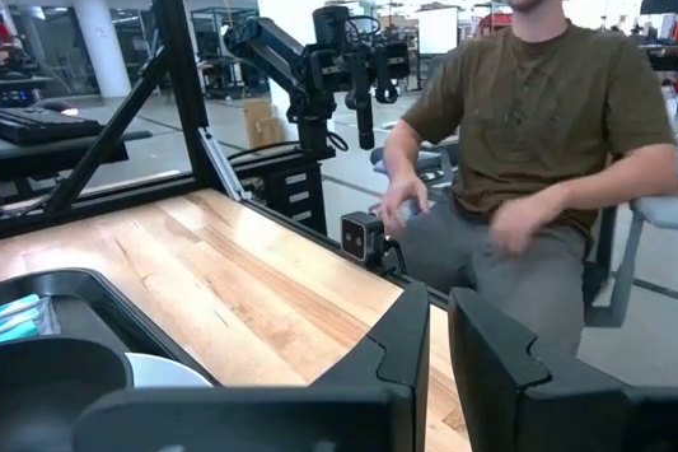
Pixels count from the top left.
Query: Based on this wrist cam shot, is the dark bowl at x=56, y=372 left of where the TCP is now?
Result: Yes.
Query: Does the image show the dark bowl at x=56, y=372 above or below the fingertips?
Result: Below.
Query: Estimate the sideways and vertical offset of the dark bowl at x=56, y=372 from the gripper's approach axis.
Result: 210 mm to the left, 104 mm down.
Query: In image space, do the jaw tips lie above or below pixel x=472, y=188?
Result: Below.
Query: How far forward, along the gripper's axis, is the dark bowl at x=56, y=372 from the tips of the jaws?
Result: 97 mm.
